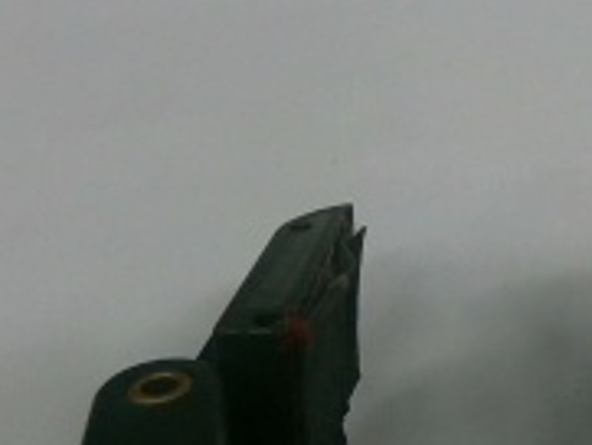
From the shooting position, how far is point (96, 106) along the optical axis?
0.567ft

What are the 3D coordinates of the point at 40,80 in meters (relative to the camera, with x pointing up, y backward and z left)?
(0.033, -0.181, 0.058)

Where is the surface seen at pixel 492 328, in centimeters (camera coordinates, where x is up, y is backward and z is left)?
(-1.9, -12.5, -3.5)

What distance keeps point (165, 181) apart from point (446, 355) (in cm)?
6.9

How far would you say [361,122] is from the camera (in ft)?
0.515

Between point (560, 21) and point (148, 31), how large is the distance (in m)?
0.102

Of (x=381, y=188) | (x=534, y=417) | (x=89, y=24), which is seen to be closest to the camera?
(x=534, y=417)

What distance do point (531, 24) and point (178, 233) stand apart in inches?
3.85

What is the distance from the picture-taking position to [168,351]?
0.131 metres

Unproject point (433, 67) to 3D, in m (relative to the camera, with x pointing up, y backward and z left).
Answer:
(0.036, -0.164, -0.032)

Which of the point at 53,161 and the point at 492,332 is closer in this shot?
the point at 492,332

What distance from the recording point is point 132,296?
0.140m

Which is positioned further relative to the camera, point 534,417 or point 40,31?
point 40,31

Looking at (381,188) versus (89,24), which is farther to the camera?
(89,24)

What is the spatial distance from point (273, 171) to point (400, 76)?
1.52 inches

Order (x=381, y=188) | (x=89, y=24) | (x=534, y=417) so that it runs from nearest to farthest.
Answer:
1. (x=534, y=417)
2. (x=381, y=188)
3. (x=89, y=24)

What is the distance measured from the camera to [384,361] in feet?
0.410

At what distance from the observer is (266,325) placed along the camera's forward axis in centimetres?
7.2

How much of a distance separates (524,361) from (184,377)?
7.3cm

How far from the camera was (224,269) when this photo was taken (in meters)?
0.139

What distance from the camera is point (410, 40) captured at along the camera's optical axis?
0.171m

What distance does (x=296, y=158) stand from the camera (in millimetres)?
153

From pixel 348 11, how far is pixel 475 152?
0.184ft
